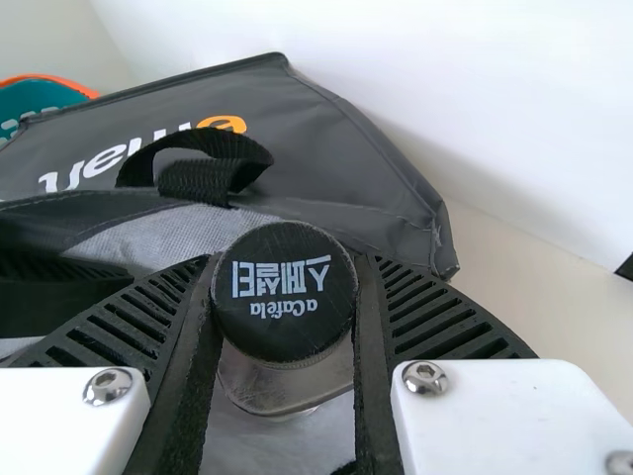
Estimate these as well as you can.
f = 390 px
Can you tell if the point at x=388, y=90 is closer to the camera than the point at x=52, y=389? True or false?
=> false
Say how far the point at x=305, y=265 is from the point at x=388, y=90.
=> ~12.5 inches
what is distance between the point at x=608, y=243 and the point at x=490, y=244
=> ~3.7 inches
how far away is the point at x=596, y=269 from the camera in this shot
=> ~13.8 inches
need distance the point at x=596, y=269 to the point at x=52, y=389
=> ~16.4 inches
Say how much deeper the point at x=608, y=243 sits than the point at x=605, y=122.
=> ~2.6 inches
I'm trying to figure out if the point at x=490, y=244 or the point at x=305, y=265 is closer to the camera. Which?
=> the point at x=305, y=265
